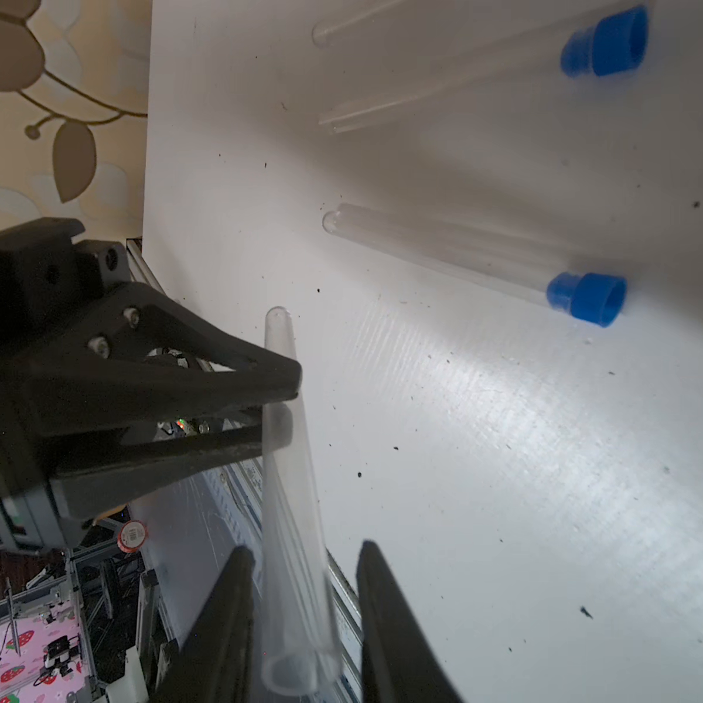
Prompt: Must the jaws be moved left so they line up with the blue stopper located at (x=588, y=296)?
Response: no

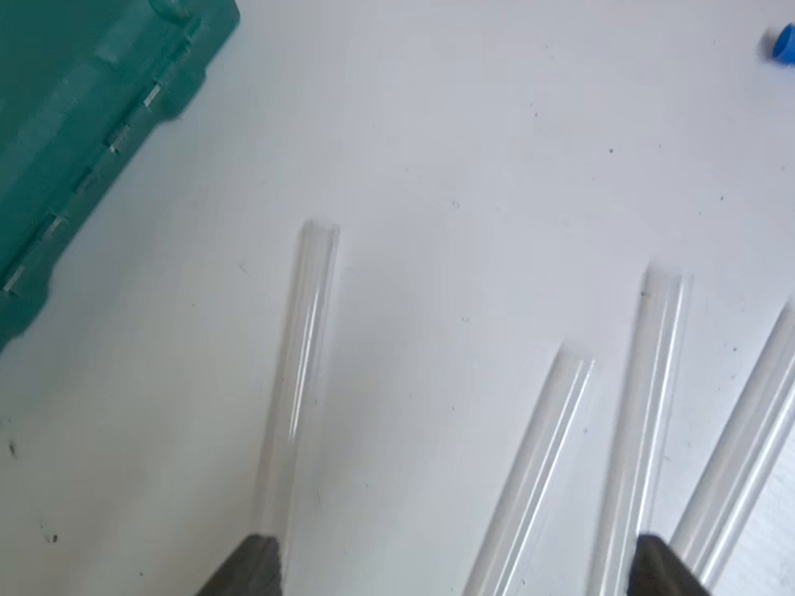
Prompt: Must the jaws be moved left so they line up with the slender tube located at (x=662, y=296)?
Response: no

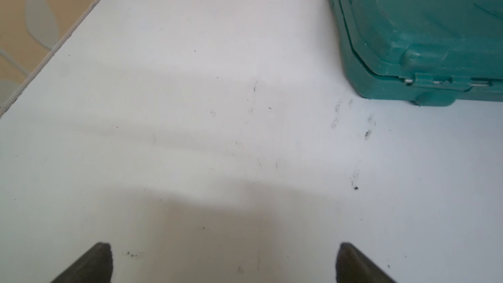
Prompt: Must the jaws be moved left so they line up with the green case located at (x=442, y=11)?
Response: no

